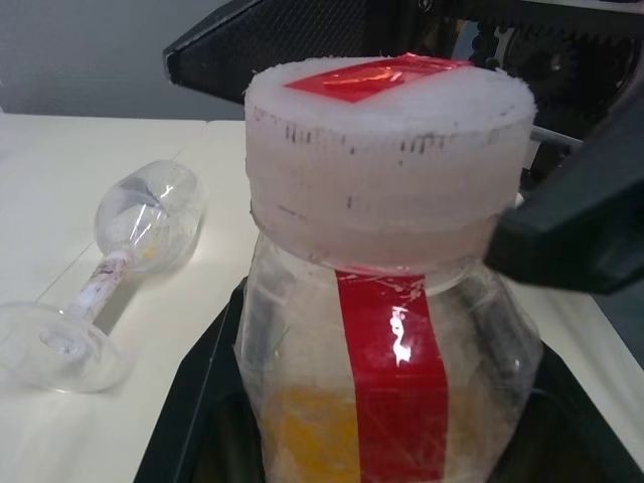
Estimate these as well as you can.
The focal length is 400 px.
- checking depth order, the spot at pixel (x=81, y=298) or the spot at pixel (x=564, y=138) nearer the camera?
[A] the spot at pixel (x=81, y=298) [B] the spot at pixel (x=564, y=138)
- [B] the spot at pixel (x=564, y=138)
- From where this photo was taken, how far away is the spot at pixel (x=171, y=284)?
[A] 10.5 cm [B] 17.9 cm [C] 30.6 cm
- [C] 30.6 cm
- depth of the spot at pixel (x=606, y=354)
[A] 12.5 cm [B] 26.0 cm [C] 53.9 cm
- [B] 26.0 cm
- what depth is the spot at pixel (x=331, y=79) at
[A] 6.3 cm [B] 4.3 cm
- [A] 6.3 cm
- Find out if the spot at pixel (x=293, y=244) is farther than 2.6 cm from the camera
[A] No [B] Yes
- [B] Yes
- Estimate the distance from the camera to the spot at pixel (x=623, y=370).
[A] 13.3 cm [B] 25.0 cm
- [B] 25.0 cm
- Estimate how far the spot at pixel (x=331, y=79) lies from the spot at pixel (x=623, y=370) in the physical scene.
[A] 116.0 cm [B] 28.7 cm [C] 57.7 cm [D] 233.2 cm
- [B] 28.7 cm
